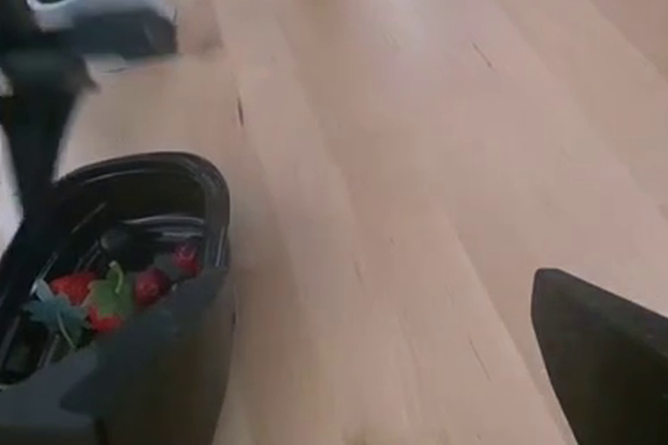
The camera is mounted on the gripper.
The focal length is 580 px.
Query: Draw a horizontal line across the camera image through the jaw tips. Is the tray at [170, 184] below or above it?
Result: above
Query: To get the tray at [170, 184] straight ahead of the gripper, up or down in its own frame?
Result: down
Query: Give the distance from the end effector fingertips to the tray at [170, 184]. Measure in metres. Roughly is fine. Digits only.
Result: 0.28
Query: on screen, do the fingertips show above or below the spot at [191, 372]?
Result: above
